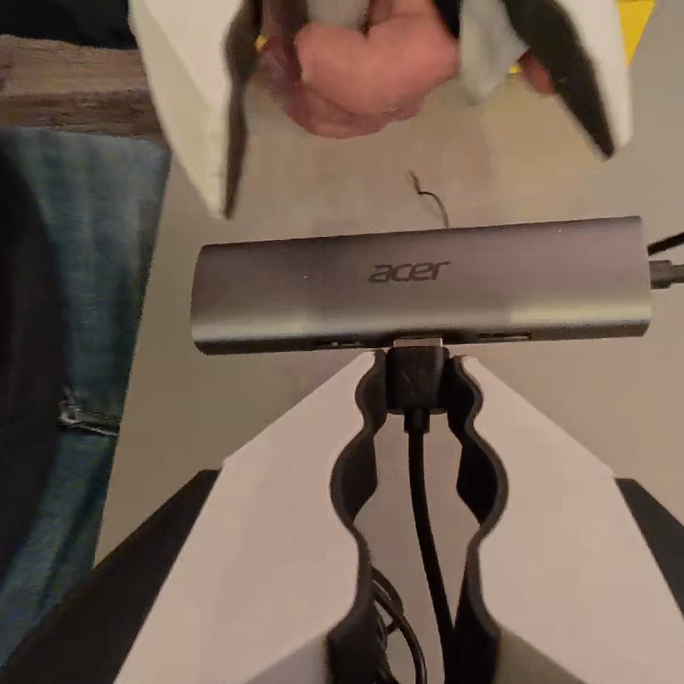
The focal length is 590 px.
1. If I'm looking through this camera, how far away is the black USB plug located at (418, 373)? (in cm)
about 13.6 centimetres
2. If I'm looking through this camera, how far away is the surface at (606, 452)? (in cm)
about 26.6 centimetres
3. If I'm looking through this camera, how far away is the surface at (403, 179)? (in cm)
about 39.6 centimetres
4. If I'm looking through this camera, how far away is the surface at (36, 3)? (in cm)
about 32.3 centimetres
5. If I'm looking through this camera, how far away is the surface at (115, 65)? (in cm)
about 183.1 centimetres
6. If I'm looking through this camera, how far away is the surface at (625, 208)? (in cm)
about 36.5 centimetres
